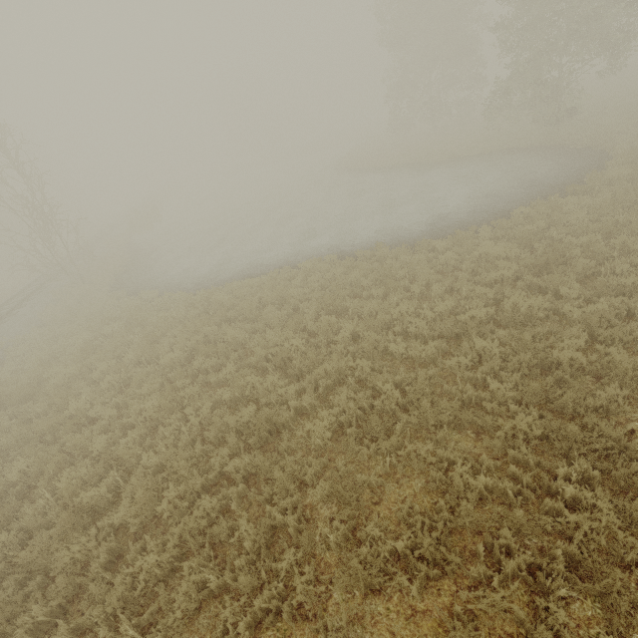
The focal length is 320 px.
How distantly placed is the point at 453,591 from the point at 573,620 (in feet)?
4.00

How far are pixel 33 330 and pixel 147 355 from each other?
9.68 m

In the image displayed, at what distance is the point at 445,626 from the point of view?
371 cm

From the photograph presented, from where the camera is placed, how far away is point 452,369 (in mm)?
6828

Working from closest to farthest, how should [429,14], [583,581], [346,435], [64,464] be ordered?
[583,581]
[346,435]
[64,464]
[429,14]

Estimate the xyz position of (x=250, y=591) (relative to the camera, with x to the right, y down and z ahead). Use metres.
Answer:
(-0.96, 3.85, 4.51)

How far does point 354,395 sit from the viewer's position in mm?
6332

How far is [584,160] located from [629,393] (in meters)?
15.6

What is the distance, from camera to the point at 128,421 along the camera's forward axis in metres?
8.02

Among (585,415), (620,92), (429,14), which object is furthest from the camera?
(429,14)

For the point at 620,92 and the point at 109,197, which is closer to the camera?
the point at 620,92

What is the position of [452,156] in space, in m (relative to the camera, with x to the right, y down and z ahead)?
(9.95, -12.18, 23.84)

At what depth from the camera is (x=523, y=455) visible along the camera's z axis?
482cm

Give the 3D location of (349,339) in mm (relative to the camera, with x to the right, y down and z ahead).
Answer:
(795, 534, 8336)

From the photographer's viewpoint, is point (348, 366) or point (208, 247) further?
point (208, 247)

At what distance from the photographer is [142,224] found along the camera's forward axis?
108ft

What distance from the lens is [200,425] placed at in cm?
752

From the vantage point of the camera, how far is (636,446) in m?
4.34

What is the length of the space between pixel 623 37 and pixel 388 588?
26.2 meters

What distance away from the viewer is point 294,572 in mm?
4535

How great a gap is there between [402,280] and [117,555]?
29.5ft

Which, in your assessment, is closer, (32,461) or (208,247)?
(32,461)
